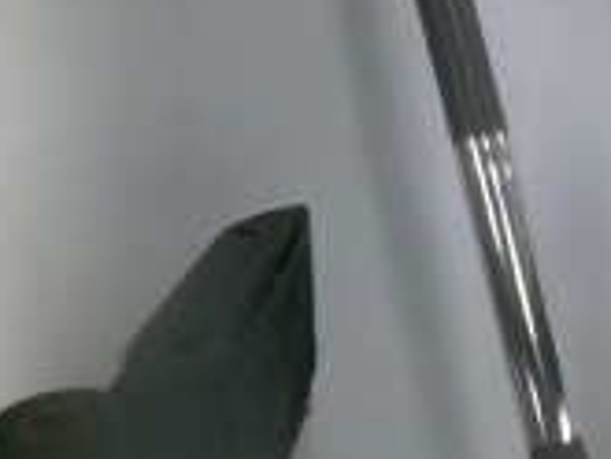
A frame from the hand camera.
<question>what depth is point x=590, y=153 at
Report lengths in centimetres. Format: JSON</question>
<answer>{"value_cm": 15.5}</answer>
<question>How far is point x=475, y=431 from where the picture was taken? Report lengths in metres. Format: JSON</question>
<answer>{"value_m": 0.157}</answer>
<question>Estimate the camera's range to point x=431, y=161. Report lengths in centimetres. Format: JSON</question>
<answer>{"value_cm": 16.3}</answer>
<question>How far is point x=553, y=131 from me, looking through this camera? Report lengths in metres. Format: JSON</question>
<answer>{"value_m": 0.157}</answer>
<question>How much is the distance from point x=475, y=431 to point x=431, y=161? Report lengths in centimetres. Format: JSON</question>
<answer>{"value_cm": 5.5}</answer>
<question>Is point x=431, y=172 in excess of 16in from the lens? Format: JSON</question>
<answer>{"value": false}</answer>
